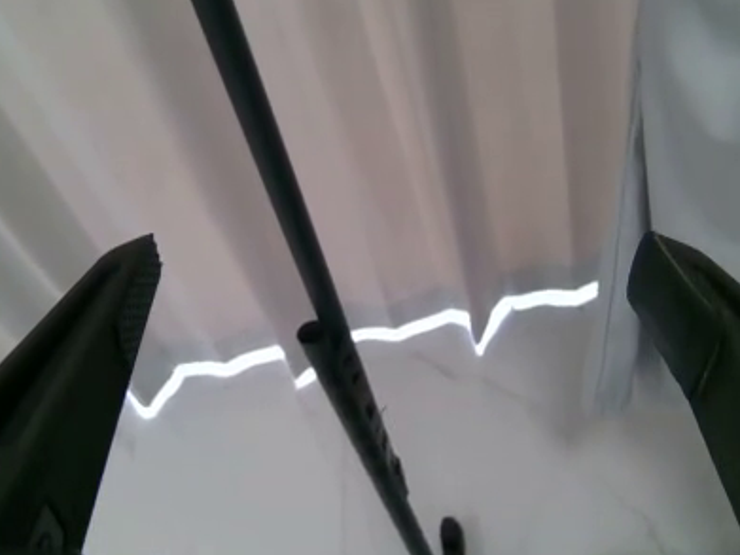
Compute the depth of the point at [689, 169] in camera coordinates.
(A) 84.2 cm
(B) 49.7 cm
Answer: B
So which is further, the point at [192, 42] or the point at [583, 218]?
(A) the point at [192, 42]
(B) the point at [583, 218]
Answer: B
how far away is the point at [192, 42] from the point at [122, 89]
(A) 31.2 cm
(B) 14.8 cm
Answer: B
Depth reading at the point at [585, 241]?
(A) 85.6 cm
(B) 205.5 cm
(C) 132.7 cm
Answer: C
Using depth, how far is the point at [175, 413] from the point at [689, 169]?
(A) 184.5 cm
(B) 120.7 cm
Answer: B
How far from the camera would you say the point at [122, 89] is?
(A) 220.6 cm
(B) 100.5 cm
Answer: B
What depth does the camera see the point at [175, 413] at?
(A) 139.2 cm
(B) 77.3 cm
Answer: A
What's the distance from my viewpoint to the point at [394, 118]?
(A) 176.9 cm
(B) 110.2 cm
(C) 68.6 cm
(D) 42.8 cm
Answer: B
